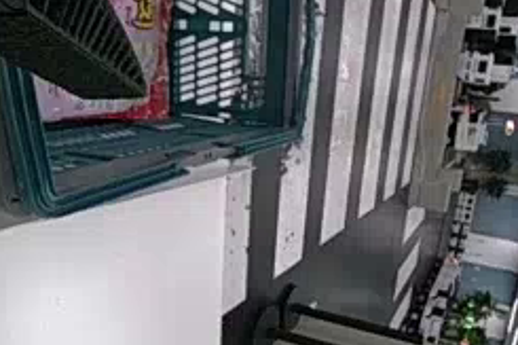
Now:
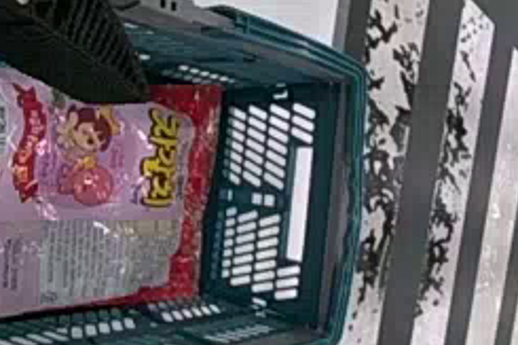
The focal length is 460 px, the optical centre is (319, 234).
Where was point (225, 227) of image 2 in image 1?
[184, 54]
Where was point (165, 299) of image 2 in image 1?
[147, 117]
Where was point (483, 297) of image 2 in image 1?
[337, 155]
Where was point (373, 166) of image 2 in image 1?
hidden
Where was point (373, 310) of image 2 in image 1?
[244, 169]
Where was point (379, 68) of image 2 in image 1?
out of view
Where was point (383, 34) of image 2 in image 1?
out of view
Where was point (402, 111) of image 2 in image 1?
out of view
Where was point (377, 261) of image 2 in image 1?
hidden
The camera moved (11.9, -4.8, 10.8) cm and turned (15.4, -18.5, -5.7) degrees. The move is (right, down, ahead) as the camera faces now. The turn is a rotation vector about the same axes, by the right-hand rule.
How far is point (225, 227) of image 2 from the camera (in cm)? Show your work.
Same point in image 1: (184, 54)
Lens distortion: small
Corrected for the turn = (184, 54) rotated by (-15.4, 18.5, 5.7) degrees = (351, 186)
Shift in x = 351 − 225 = 126 px
Pixels from centre = 351 − 319 = 32 px
Depth = (focal length × move right − pixels from centre × move ahead) / shift = (460 × 11.9 − 32 × 10.8) / 126 = (5474 − 345.6) / 126 = 5128.4 / 126 = 40.7 cm
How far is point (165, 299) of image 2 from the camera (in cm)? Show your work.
Same point in image 1: (147, 117)
Lens distortion: small
Corrected for the turn = (147, 117) rotated by (-15.4, 18.5, 5.7) degrees = (312, 239)
Shift in x = 312 − 165 = 147 px
Pixels from centre = 312 − 319 = -7 px
Depth = (focal length × move right − pixels from centre × move ahead) / shift = (460 × 11.9 − (-7) × 10.8) / 147 = (5474 − (-75.6)) / 147 = 5549.6 / 147 = 37.8 cm
